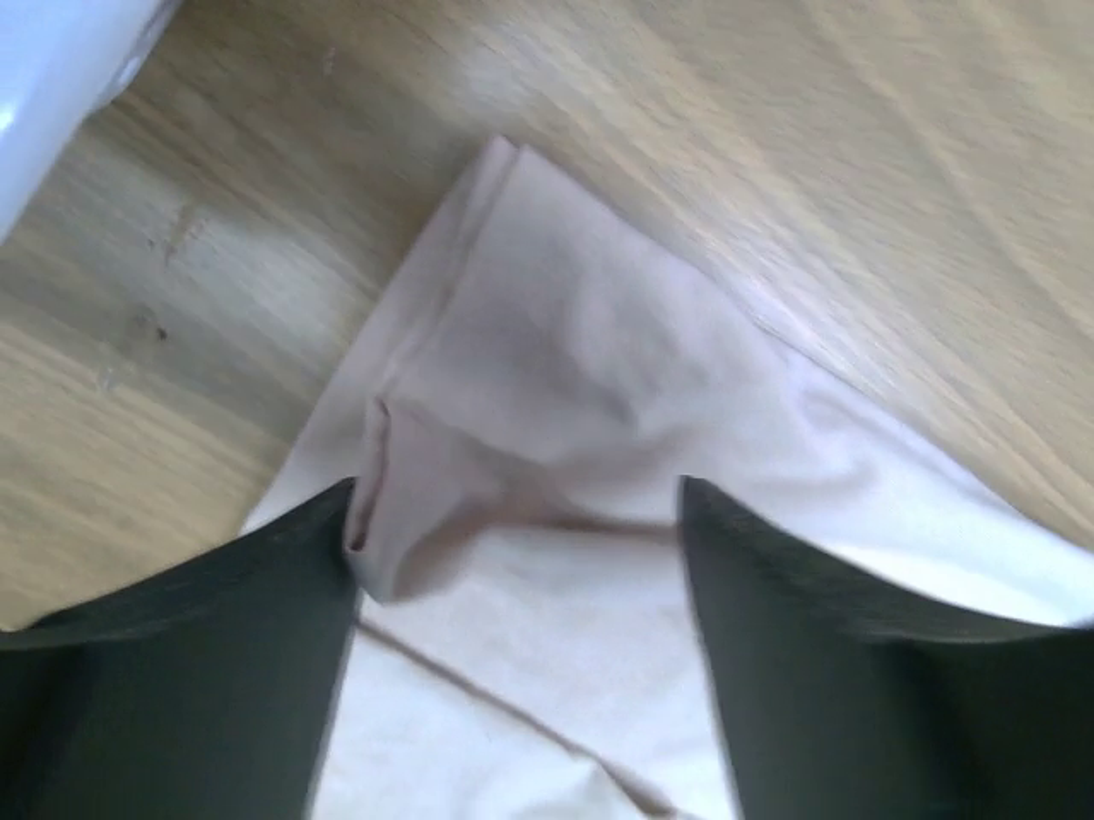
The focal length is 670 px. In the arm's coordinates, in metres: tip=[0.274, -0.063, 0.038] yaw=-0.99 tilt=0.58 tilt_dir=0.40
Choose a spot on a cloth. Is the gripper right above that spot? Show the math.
Cloth: pixel (544, 368)
Going straight down, the gripper lands at: (517, 449)
Error right in the image ~ 0.007 m
Error up in the image ~ 0.022 m
Image right, in the arm's axes = (cos(yaw), sin(yaw)) = (cos(-0.99), sin(-0.99)) = (0.549, -0.836)
Image up, in the arm's axes = (-sin(yaw), cos(yaw)) = (0.836, 0.549)
Move = error right * image right + error up * image up = 0.007 * (0.549, -0.836) + 0.022 * (0.836, 0.549) = (0.022, 0.006) m
New position = tip + move = (0.274, -0.063) + (0.022, 0.006) = (0.296, -0.057) m
Length of the move = sqrt(0.022**2 + 0.006**2) = 0.023 m
Lined up (within 0.02 m)? 0.023 >= 0.02, so no
